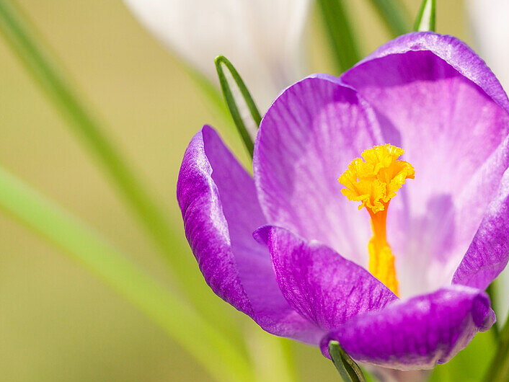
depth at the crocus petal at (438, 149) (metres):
0.160
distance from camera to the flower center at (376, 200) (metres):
0.156
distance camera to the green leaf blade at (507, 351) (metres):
0.155
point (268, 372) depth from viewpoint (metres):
0.232
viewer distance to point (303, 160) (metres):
0.157
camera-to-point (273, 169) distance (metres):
0.152
